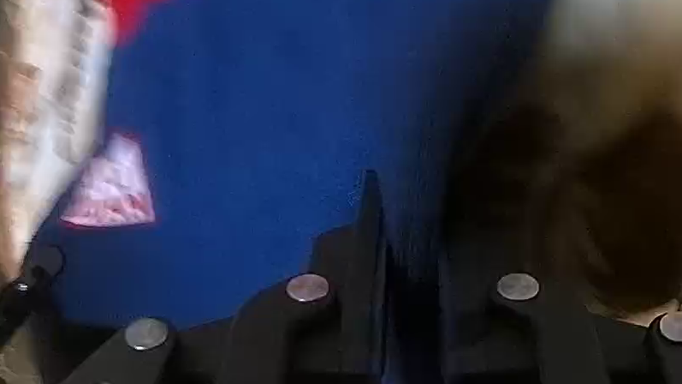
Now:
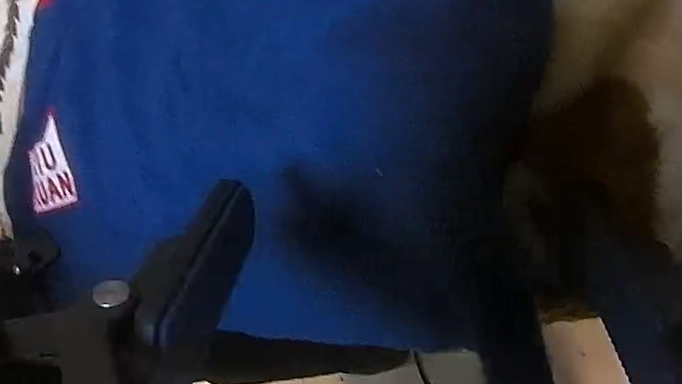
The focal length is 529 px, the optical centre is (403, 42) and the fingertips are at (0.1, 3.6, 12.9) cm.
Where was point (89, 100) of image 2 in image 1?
[166, 132]
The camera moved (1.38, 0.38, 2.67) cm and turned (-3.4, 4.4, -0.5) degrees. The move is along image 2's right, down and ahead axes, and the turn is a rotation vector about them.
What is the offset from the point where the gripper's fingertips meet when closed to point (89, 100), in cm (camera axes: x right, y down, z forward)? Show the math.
Match in image 1: (166, 132)
Lens distortion: too large to triangulate
Depth by eye ≈ 23.6 cm
Right of the camera ≈ -16.2 cm
Down from the camera ≈ 3.0 cm
From the fingertips = (right, down, depth) - fingertips = (-16.2, 3.0, 23.6) - (0.1, 3.6, 12.9) = (-16.3, -0.6, 10.7) cm
Would closing now pinch that exact spot? no
